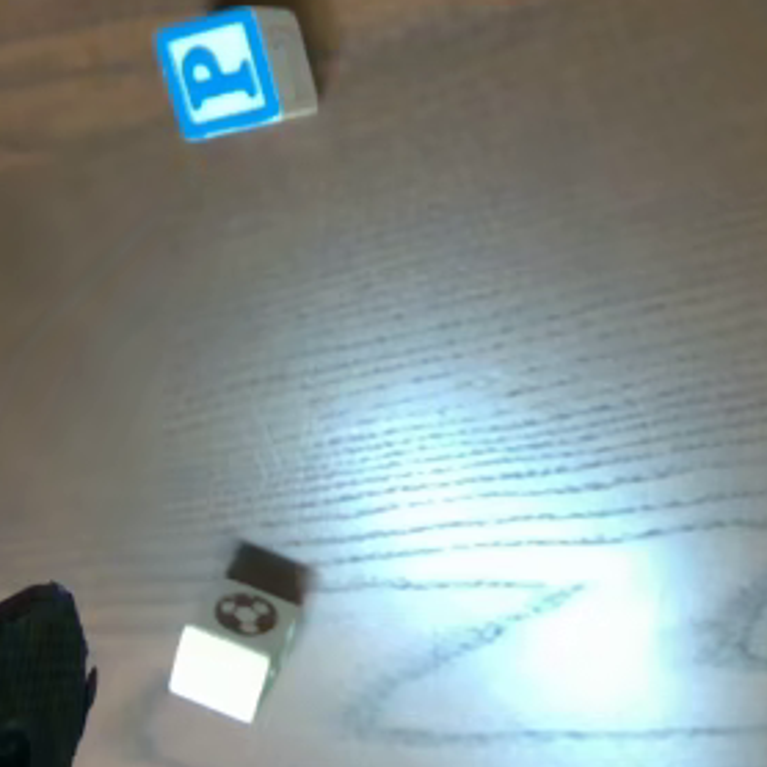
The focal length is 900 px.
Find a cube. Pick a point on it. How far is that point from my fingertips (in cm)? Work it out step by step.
Where the fingertips would meet: pixel (505, 650), depth ≈ 9.5 cm
Cube: pixel (235, 73), depth ≈ 23.5 cm
Forward = object depth - fingertip depth = 23.5 - 9.5 = 14.0 cm
Right of the fingertips ≈ -7.1 cm
Down from the fingertips ≈ -10.0 cm
Straight-line distance = √(forward² + right² + down²) = √(14.0² + (-7.1)² + (-10.0)²) = 18.6 cm
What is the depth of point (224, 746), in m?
0.346
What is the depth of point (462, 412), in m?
0.289
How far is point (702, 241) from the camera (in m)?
0.261
